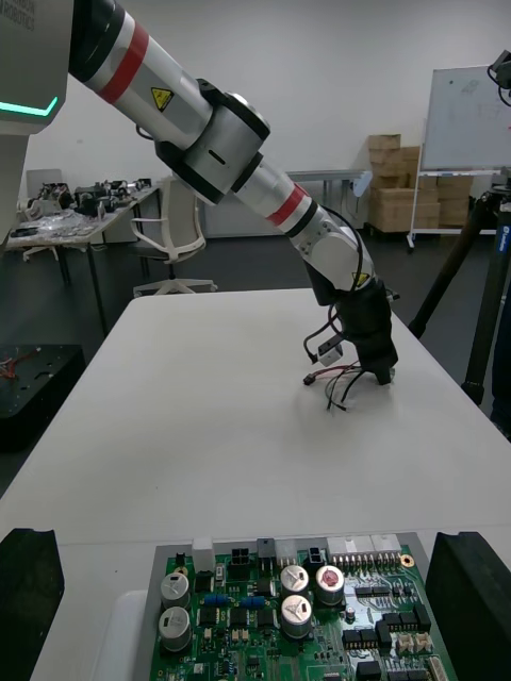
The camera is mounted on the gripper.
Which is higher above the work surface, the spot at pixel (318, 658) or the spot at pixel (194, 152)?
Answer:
The spot at pixel (194, 152)
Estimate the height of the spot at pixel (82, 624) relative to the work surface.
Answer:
0.0 centimetres
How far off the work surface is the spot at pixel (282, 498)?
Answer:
0.0 centimetres
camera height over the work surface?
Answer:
40.8 centimetres
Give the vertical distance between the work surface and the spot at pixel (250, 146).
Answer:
40.2 centimetres
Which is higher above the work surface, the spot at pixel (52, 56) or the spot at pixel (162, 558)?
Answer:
The spot at pixel (52, 56)
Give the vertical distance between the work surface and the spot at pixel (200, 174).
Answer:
37.0 centimetres
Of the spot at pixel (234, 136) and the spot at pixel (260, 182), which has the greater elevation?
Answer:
The spot at pixel (234, 136)
